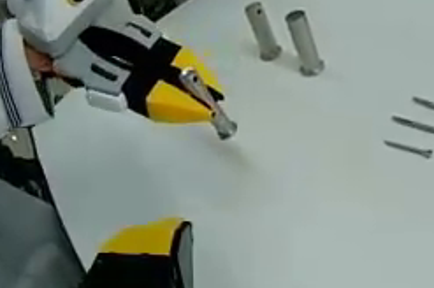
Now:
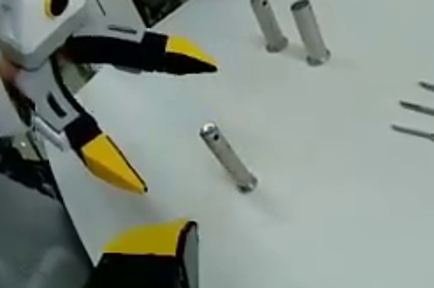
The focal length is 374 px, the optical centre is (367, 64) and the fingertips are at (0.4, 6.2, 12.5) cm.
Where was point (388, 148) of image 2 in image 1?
[380, 163]
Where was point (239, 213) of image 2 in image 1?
[233, 219]
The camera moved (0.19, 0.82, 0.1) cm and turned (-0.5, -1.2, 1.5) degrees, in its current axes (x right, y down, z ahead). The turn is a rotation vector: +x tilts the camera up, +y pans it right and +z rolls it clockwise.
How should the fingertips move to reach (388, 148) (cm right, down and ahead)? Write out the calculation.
Match in image 1: (380, 163)
Lens distortion: too large to triangulate
Depth ~ 26.9 cm
Right of the camera ~ 1.5 cm
Down from the camera ~ 6.2 cm
Offset = (right, down, depth) - fingertips = (1.5, 6.2, 26.9) - (0.4, 6.2, 12.5) = (1.1, 0.0, 14.4) cm
Would closing now pinch that exact spot? no
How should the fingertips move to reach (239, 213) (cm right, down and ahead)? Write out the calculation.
Match in image 1: (233, 219)
Lens distortion: too large to triangulate
Depth ~ 24.6 cm
Right of the camera ~ -9.3 cm
Down from the camera ~ 10.9 cm
Offset = (right, down, depth) - fingertips = (-9.3, 10.9, 24.6) - (0.4, 6.2, 12.5) = (-9.7, 4.7, 12.1) cm
Would closing now pinch that exact spot? no
